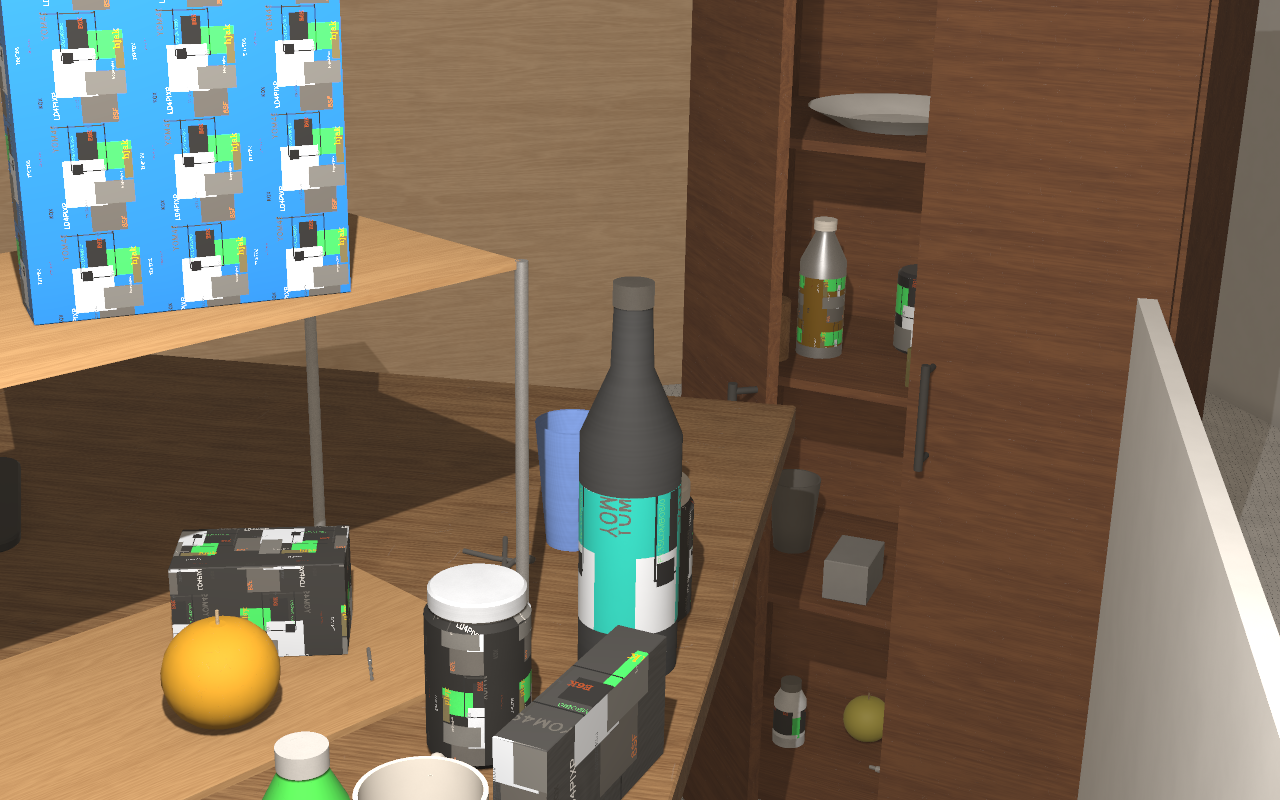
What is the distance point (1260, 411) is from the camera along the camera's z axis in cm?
393.7

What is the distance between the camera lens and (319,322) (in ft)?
12.391

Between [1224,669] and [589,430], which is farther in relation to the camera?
[589,430]

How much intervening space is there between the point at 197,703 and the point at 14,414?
0.768m

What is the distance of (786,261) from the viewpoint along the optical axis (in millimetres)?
2454

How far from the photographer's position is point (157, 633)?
1319 millimetres

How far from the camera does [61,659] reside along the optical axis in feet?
4.186

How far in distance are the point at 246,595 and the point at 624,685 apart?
335 millimetres

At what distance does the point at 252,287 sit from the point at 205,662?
26.1 cm

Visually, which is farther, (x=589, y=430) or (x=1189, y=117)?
(x=1189, y=117)

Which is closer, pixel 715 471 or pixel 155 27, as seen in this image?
pixel 155 27

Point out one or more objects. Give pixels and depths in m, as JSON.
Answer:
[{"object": "jar", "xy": [475, 659], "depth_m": 1.118}, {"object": "box", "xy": [588, 725], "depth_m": 1.051}]

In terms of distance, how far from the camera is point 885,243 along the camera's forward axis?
2391 millimetres

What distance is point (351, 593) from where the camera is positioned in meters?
1.348

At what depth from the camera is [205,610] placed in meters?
1.266

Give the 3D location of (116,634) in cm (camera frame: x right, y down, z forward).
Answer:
(-40.7, 18.2, 131.6)

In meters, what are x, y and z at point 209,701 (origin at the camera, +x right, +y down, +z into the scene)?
(-0.291, 0.204, 1.146)

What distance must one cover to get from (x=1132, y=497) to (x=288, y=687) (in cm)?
87.2
